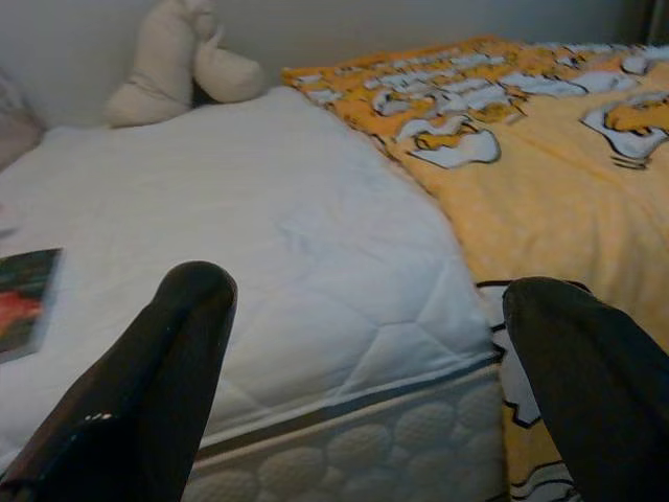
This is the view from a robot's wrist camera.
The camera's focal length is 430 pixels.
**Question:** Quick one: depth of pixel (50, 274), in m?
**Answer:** 0.501 m

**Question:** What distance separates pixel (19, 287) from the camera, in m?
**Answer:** 0.475 m

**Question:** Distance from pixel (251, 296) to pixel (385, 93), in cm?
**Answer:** 67.6 cm

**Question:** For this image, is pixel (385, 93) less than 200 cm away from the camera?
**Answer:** yep

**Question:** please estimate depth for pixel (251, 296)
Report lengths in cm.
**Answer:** 43.0 cm

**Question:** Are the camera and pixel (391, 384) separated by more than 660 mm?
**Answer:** nope

